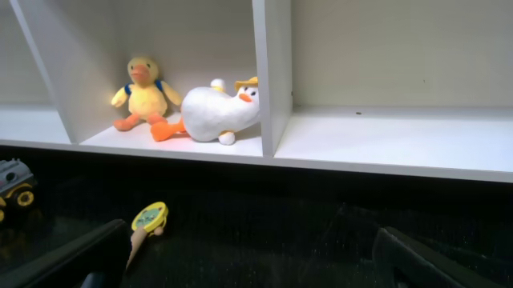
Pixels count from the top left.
[request] how far ahead along the gripper direction is the rattle at pixel (148, 220)
Report lengths in millimeters. No need to be exact. Return JSON.
[reply] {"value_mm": 175}
[request] Is the rattle at pixel (148, 220) located at the right of the gripper, in this picture? Return JSON.
[reply] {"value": false}
